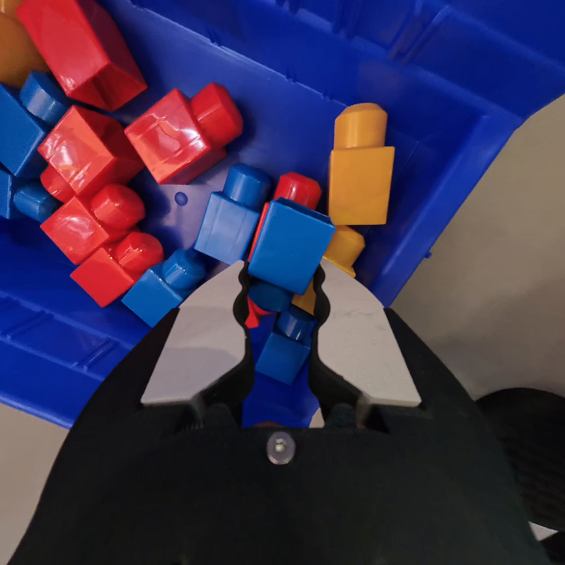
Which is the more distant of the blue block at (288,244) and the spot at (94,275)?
The spot at (94,275) sits farther back.
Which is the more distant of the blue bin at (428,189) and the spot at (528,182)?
The spot at (528,182) sits farther back.
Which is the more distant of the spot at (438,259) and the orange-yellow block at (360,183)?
The spot at (438,259) sits farther back.
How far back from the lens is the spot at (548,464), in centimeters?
The spot at (548,464) sits about 20.1 centimeters away.
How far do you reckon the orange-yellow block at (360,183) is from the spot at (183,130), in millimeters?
Looks like 97 millimeters.
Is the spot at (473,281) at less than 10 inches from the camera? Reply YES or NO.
YES.
